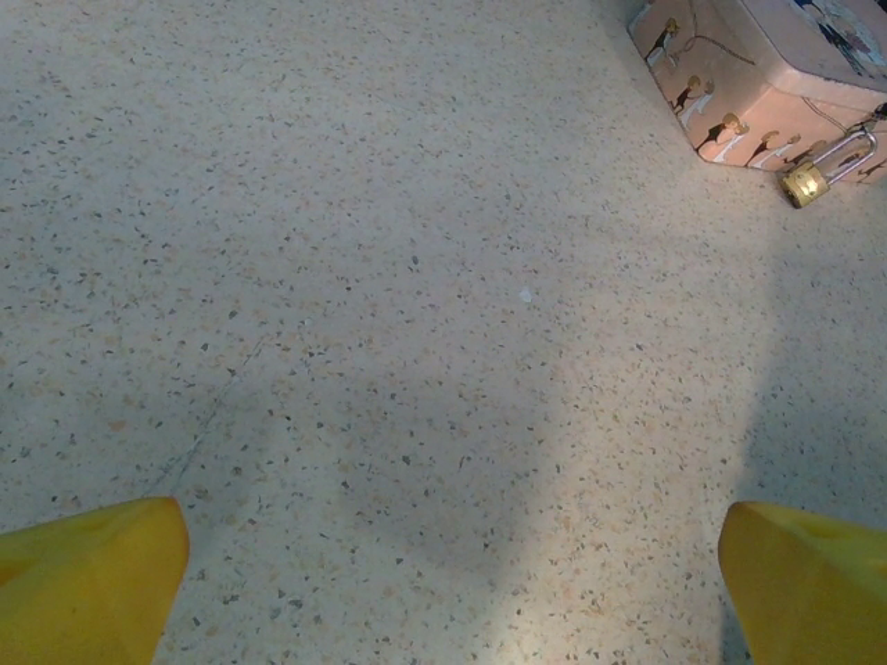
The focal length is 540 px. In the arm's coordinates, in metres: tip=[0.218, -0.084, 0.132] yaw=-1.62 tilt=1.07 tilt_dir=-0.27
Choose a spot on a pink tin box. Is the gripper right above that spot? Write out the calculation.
Pink tin box: pixel (768, 82)
Spot straight below the gripper: (325, 595)
Gap right in the picture ≈ 0.253 m
Gap up in the picture ≈ 0.328 m
Picture right, in the arm's axes = (cos(yaw), sin(yaw)) = (cos(-1.62), sin(-1.62)) = (-0.049, -0.999)
Picture up, in the arm's axes = (-sin(yaw), cos(yaw)) = (0.999, -0.049)
Move = gap right * picture right + gap up * picture up = 0.253 * (-0.049, -0.999) + 0.328 * (0.999, -0.049) = (0.315, -0.269) m
Target = tip + move = (0.218, -0.084) + (0.315, -0.269) = (0.533, -0.353) m
Length of the move = sqrt(0.315^2 + (-0.269)^2) = 0.414 m
Lined up (within 0.02 m)? 0.414 >= 0.02, so no
